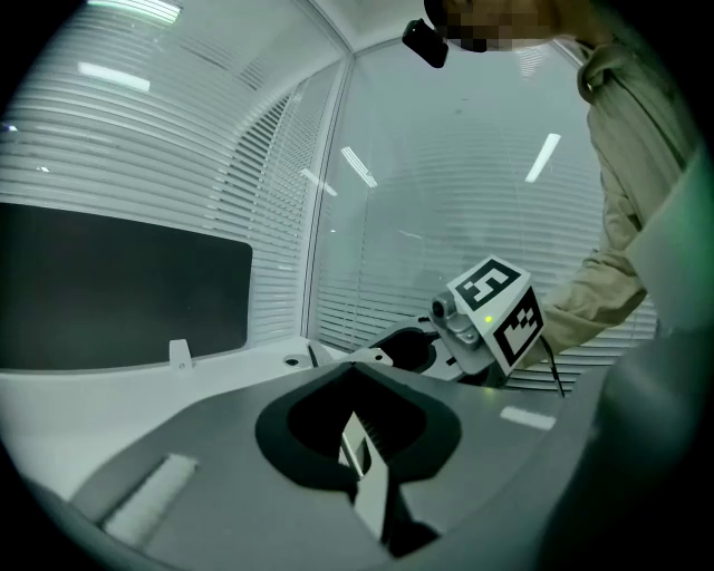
(1) which is deeper the point at [253, 190] or the point at [293, 262]
Reply in plain English.
Solution: the point at [293, 262]
(2) Length of the straight line joining the point at [247, 379] and the point at [452, 142] in inches? No need to be exact. Reply in plain English.
Solution: Just about 30 inches.
(3) The point at [247, 379] — depth in inches? No need to be exact. Reply in plain English.
Solution: 10 inches, roughly.
(4) Depth of the point at [424, 283] from the viewer in inches? No need to be exact. Reply in plain English.
Solution: I'd estimate 16 inches.
(5) What distance separates the point at [365, 147] from the camera in inches? No need to be exact. Reply in plain English.
Solution: Depth: 20 inches.
(6) Is the point at [452, 142] out past 7 inches from the camera?
Solution: Yes
(7) Now find how far the point at [293, 262] is from the point at [424, 283]. Measure in inches. No need to be exact. Reply in plain English.
Solution: I'd say 15 inches.
(8) How far back from the lens is the point at [474, 175] in inches? No need to be exact. Reply in plain English.
Solution: Around 13 inches.
